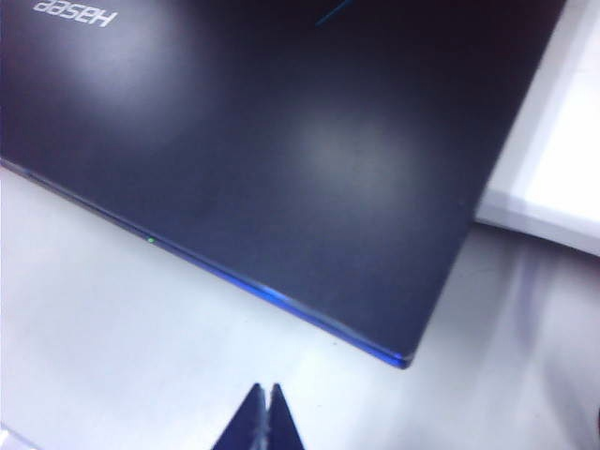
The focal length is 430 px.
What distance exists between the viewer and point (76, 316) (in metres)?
0.19

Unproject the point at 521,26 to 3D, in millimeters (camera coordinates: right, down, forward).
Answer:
(71, -64, 140)

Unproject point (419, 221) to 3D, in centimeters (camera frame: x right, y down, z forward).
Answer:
(2.9, 0.0, 10.9)

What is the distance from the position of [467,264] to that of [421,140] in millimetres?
75

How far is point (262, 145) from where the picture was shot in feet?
0.42

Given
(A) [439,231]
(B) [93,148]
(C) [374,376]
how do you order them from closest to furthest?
(A) [439,231]
(B) [93,148]
(C) [374,376]

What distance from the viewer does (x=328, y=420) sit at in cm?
15.5

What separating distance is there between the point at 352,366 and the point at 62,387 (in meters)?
0.12

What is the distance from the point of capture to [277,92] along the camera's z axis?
0.14 metres

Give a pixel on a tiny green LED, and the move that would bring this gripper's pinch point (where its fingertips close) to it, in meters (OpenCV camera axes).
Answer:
(151, 240), offset (-0.035, -0.032, 0.026)

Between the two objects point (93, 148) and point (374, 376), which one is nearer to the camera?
point (93, 148)

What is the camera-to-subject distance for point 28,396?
179 mm

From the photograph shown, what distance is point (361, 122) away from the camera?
128 millimetres

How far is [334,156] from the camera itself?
0.404 ft

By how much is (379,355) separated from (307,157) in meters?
0.06

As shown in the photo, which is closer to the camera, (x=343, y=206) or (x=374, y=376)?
(x=343, y=206)

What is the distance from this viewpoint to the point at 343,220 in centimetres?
11.2

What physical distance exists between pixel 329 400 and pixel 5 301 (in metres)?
0.16
